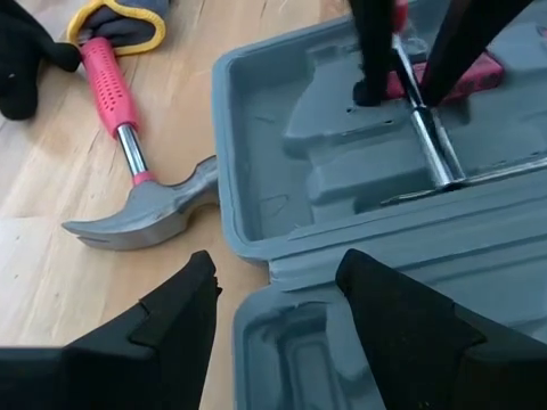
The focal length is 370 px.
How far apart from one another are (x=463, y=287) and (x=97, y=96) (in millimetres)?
197

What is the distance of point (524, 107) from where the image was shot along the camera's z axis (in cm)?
14.2

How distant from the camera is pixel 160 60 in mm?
223

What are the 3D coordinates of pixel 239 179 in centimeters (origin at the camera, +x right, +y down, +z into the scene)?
(-1.3, -1.0, 14.3)

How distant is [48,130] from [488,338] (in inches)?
8.98

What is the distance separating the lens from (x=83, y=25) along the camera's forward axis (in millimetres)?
238

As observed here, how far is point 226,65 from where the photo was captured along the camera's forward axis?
0.582ft

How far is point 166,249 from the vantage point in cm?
14.5

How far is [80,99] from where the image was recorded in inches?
8.47

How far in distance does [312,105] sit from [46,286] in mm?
135

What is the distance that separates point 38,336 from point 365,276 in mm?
124

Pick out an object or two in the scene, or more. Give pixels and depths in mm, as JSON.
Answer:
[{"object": "red-handled hammer", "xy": [109, 91], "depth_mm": 199}]

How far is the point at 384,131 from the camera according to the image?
0.15 m

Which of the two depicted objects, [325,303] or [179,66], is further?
[179,66]

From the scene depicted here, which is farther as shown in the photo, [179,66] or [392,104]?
[179,66]

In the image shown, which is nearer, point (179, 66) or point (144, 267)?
point (144, 267)

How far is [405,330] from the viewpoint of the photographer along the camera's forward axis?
0.08m

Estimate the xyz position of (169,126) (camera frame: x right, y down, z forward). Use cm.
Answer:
(-5.4, -4.0, 18.7)
